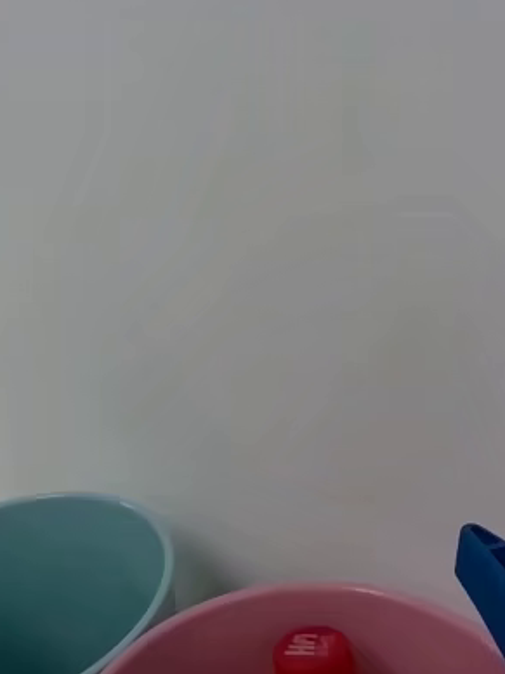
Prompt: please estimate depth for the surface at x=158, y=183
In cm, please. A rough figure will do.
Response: Approx. 29 cm

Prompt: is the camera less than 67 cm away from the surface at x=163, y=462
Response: Yes

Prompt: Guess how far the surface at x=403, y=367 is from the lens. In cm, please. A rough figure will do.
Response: Approx. 24 cm

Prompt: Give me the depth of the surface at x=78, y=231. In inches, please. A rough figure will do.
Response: Approx. 13 in

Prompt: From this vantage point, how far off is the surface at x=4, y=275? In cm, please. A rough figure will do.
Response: Approx. 39 cm

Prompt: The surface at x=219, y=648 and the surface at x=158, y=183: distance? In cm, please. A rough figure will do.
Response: Approx. 19 cm

